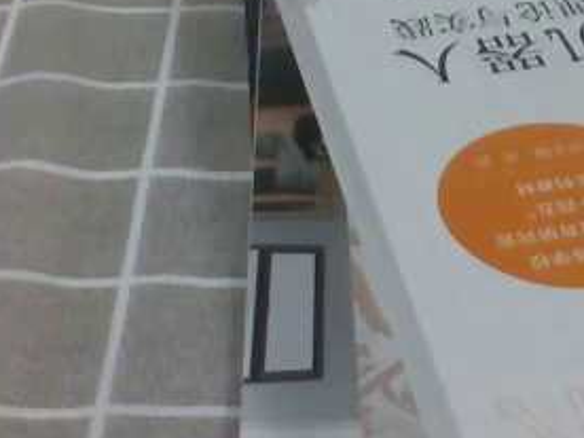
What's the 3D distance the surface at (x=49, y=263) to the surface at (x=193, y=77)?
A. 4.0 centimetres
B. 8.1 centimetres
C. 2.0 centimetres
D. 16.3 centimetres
B
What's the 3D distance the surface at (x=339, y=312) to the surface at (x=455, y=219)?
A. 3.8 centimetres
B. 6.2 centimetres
B
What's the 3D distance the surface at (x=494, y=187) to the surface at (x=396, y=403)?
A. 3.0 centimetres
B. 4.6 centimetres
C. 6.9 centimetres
B
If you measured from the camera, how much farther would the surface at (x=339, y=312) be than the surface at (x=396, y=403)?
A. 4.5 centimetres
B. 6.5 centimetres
A
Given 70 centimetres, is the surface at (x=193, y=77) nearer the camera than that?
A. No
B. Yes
B
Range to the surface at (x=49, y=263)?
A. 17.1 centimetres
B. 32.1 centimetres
B
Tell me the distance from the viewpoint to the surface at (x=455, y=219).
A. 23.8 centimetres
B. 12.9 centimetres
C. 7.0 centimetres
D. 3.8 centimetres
A
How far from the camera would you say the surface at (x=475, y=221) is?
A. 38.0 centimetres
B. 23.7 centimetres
B
